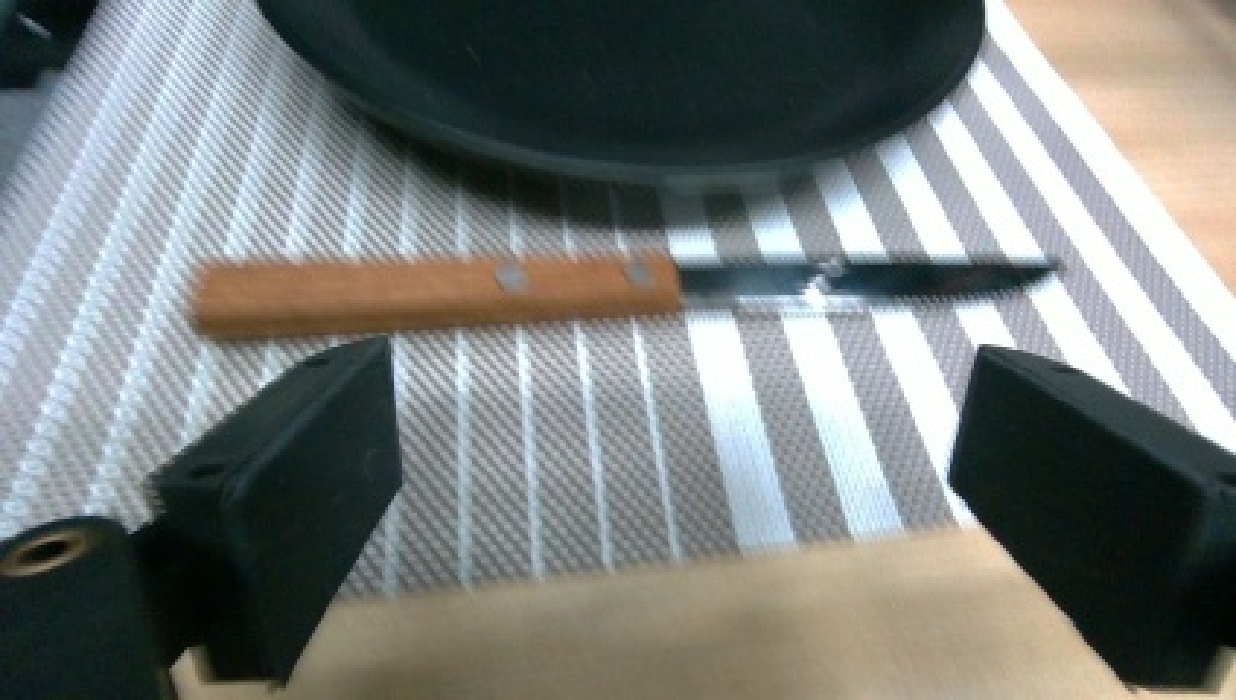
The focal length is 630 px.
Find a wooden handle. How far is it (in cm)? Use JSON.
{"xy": [263, 298], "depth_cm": 12.2}
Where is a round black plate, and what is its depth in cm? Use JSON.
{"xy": [625, 91], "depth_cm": 17.6}
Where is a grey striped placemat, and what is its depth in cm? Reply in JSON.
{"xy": [680, 438], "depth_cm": 12.8}
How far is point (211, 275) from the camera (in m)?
0.122
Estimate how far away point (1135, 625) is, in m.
0.065
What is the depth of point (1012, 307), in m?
0.156
